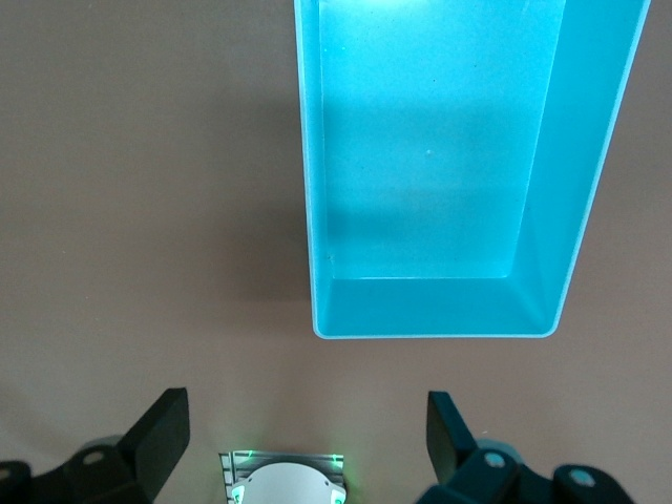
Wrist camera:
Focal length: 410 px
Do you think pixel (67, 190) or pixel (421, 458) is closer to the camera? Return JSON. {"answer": "pixel (67, 190)"}
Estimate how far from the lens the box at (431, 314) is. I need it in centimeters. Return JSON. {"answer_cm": 43.2}
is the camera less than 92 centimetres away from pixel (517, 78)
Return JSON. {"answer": true}
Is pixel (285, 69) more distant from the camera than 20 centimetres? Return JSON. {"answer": true}
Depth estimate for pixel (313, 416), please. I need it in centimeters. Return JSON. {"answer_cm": 59.9}
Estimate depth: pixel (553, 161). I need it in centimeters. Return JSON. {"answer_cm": 38.7}
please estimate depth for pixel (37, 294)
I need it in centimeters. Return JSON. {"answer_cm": 50.8}
